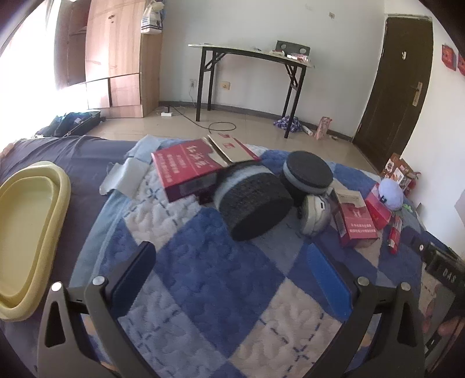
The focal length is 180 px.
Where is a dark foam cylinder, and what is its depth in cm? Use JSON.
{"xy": [252, 201], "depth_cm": 13.8}
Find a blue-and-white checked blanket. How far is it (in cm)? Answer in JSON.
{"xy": [223, 307], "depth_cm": 13.4}
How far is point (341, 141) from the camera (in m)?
1.851
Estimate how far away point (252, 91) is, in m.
1.641
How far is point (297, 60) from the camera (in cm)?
102.3
